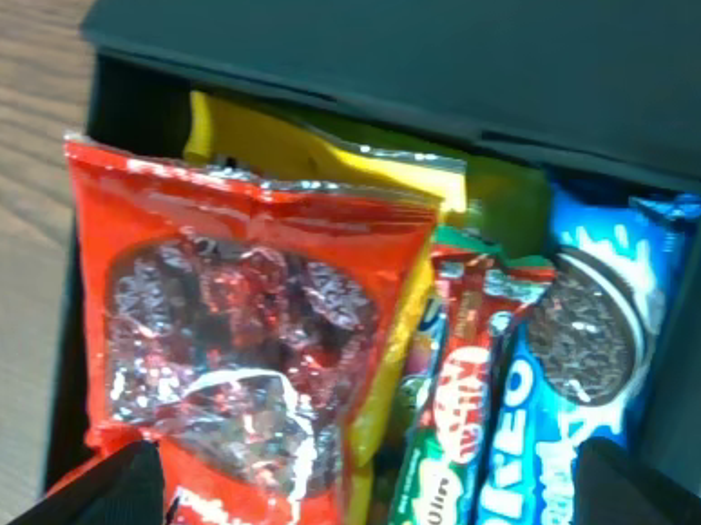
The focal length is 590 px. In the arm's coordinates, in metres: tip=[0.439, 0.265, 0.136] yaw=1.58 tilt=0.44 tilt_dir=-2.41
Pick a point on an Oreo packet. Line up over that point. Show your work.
Oreo packet: pixel (580, 344)
Spot straight below the gripper: (450, 354)
Gap right in the image ≈ 0.038 m
Gap up in the image ≈ 0.004 m
Image right, in the arm's axes = (cos(yaw), sin(yaw)) = (cos(1.58), sin(1.58)) = (-0.009, 1.000)
Image up, in the arm's axes = (-sin(yaw), cos(yaw)) = (-1.000, -0.009)
Move = gap right * image right + gap up * image up = 0.038 * (-0.009, 1.000) + 0.004 * (-1.000, -0.009) = (-0.004, 0.038) m
Goal = tip + move = (0.439, 0.265) + (-0.004, 0.038) = (0.435, 0.303) m
Distance to move = sqrt((-0.004)^2 + 0.038^2) = 0.038 m
Lined up before moving (within 0.02 m)? 0.038 >= 0.02, so no
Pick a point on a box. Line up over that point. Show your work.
Box: pixel (649, 66)
Spot straight below the gripper: (450, 354)
Gap right in the image ≈ 0.049 m
Gap up in the image ≈ 0.078 m
Image right, in the arm's axes = (cos(yaw), sin(yaw)) = (cos(1.58), sin(1.58)) = (-0.009, 1.000)
Image up, in the arm's axes = (-sin(yaw), cos(yaw)) = (-1.000, -0.009)
Move = gap right * image right + gap up * image up = 0.049 * (-0.009, 1.000) + 0.078 * (-1.000, -0.009) = (-0.078, 0.048) m
Goal = tip + move = (0.439, 0.265) + (-0.078, 0.048) = (0.361, 0.313) m
Distance to move = sqrt((-0.078)^2 + 0.048^2) = 0.092 m
Lined up before moving (within 0.02 m)? 0.092 >= 0.02, so no
